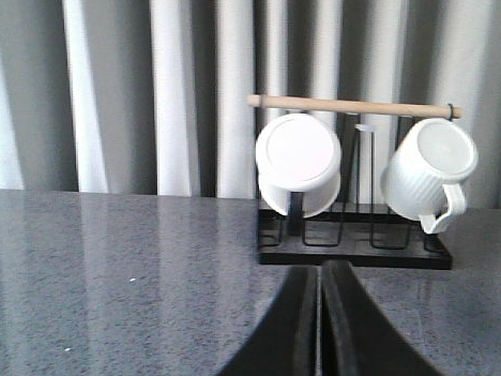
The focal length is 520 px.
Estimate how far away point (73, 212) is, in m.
0.679
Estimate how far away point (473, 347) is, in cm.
46.6
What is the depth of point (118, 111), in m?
0.726
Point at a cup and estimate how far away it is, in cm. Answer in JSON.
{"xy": [434, 159], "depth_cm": 53.4}
